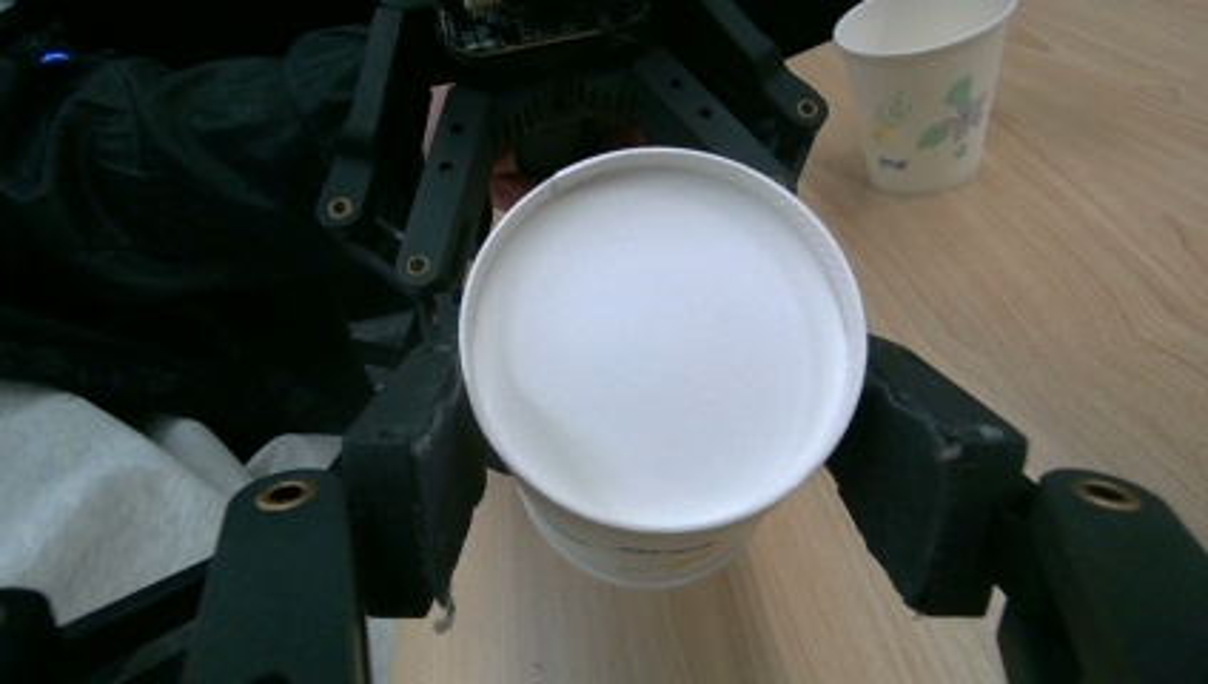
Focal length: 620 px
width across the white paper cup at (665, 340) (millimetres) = 53
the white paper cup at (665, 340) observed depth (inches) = 3.3
